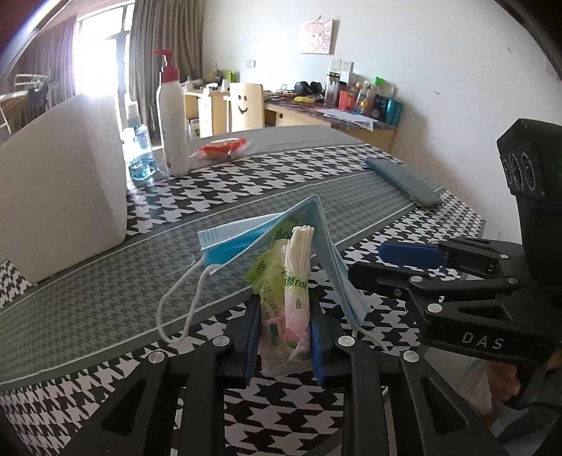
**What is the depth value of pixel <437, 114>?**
30.1 inches

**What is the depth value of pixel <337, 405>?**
3.9 inches

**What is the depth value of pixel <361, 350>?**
2.7 inches

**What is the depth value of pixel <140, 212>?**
9.0 inches

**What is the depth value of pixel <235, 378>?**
2.4 inches

